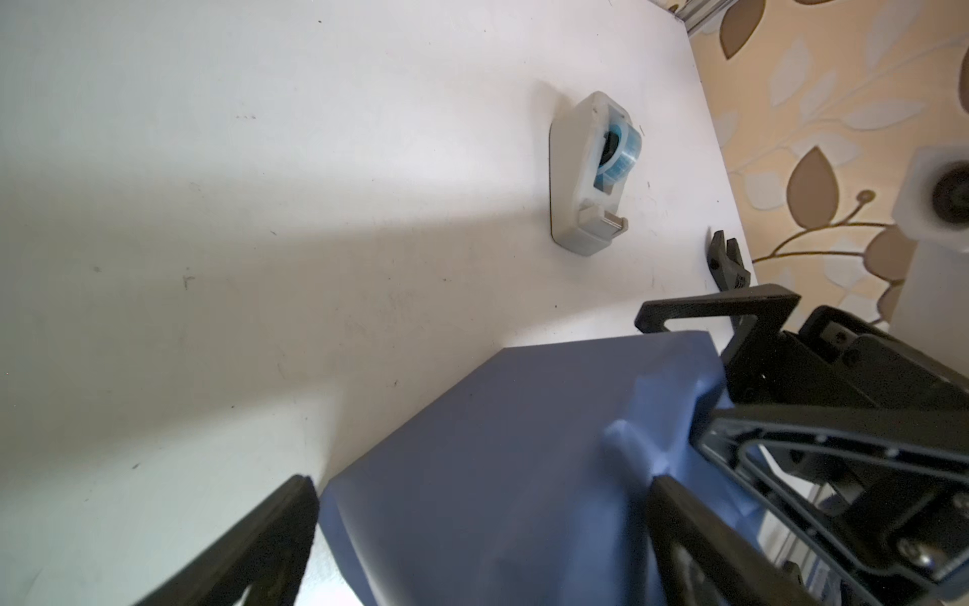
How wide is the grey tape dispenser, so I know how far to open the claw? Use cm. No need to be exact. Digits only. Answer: 7
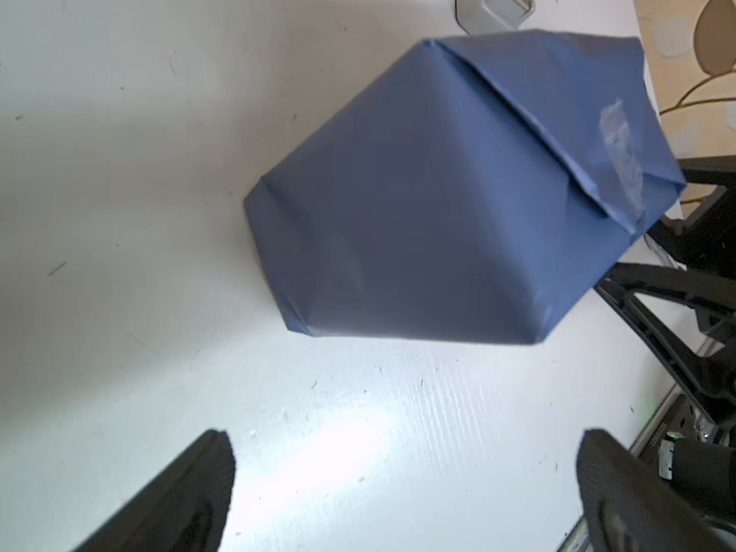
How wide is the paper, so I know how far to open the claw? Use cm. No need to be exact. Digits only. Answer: 7
